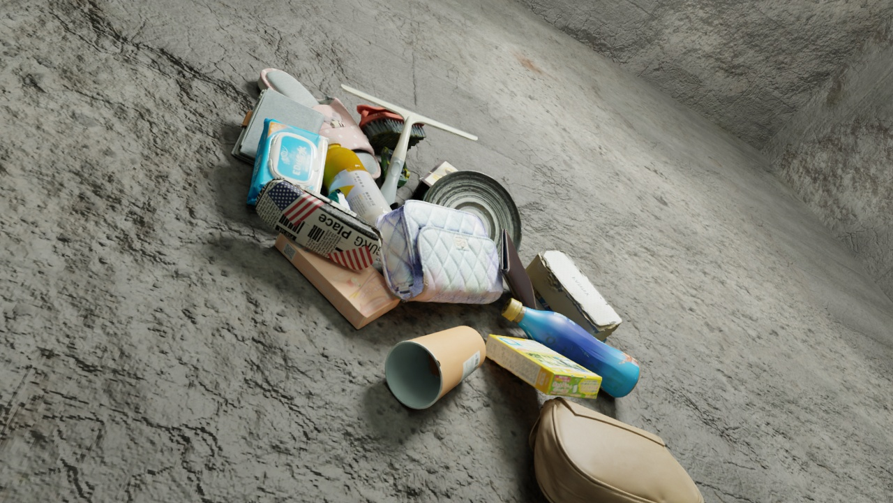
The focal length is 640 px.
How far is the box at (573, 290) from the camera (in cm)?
105.1
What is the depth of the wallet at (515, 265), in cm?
97.2
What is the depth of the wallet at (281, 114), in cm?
94.1
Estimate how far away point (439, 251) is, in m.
0.84
